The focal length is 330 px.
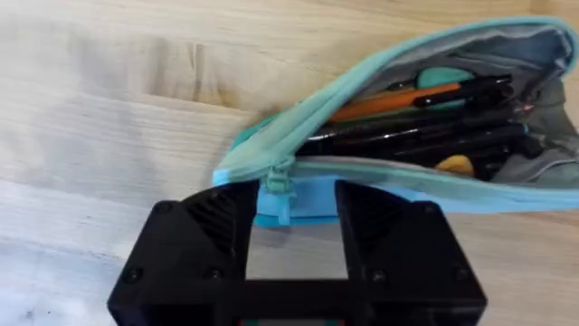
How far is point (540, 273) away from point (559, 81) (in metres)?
0.149

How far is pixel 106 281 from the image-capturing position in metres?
0.276

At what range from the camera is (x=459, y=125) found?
0.222 metres

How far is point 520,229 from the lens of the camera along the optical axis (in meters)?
0.260

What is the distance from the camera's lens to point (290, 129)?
0.194m

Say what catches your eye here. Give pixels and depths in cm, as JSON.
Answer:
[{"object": "bag", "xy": [397, 127], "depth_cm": 22.4}]

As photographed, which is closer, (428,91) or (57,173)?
(428,91)

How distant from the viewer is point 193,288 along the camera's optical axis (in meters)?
0.109

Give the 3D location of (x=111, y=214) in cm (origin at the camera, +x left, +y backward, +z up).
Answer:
(15.0, -27.3, -4.6)

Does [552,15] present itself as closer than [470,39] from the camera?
No

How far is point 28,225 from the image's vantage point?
0.906ft

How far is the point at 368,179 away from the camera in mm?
193

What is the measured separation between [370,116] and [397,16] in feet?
0.288

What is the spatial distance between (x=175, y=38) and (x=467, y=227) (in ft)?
0.909

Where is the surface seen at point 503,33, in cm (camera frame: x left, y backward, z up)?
(-12.6, -19.8, 7.5)

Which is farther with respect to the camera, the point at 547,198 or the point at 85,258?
the point at 85,258

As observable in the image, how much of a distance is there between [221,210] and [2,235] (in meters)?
0.243

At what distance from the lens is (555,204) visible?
0.201 metres
